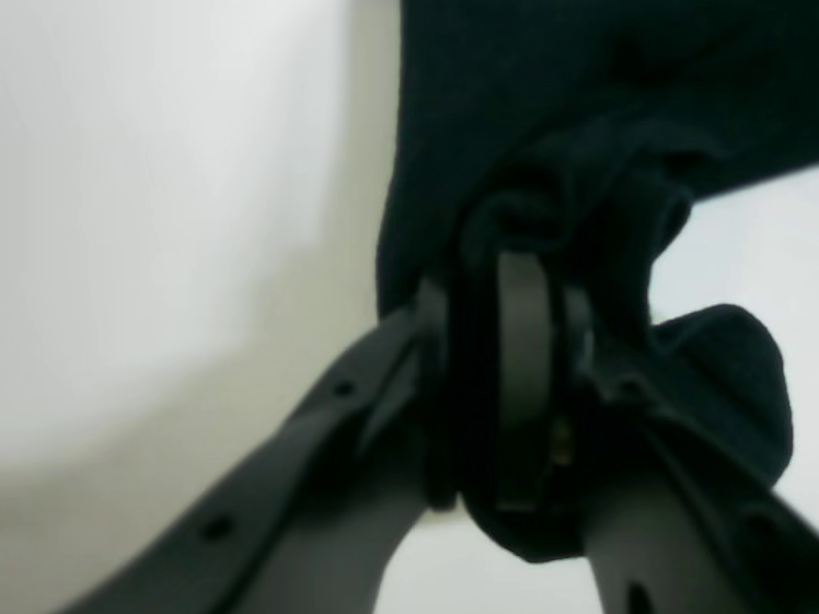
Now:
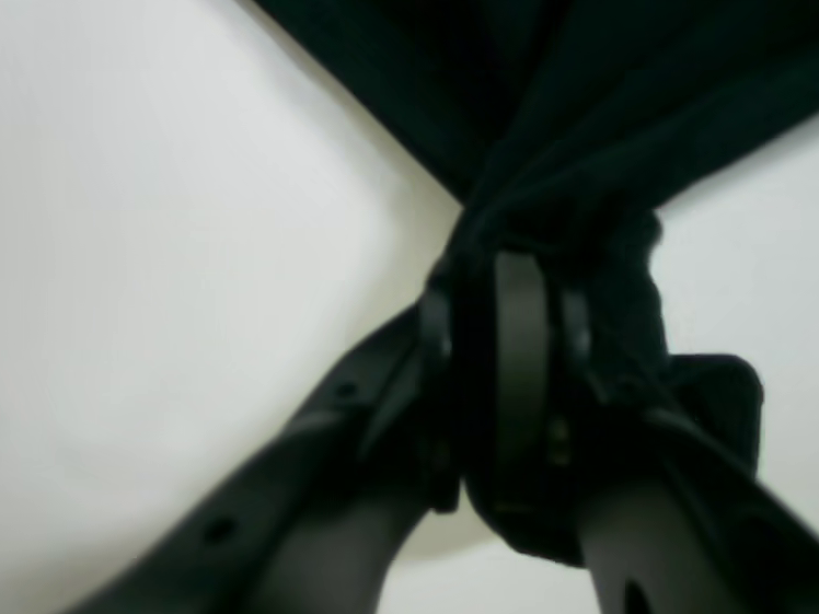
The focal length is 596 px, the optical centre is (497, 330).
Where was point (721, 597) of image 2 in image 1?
on the gripper
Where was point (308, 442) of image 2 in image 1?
on the gripper
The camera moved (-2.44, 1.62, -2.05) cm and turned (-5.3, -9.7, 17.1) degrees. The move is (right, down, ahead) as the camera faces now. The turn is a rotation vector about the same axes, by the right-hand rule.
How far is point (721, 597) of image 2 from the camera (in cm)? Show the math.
In image 1: it moves with the camera, so can't triangulate
Depth: about 5.8 cm
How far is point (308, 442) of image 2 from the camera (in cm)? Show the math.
In image 1: it moves with the camera, so can't triangulate
Depth: about 7.3 cm
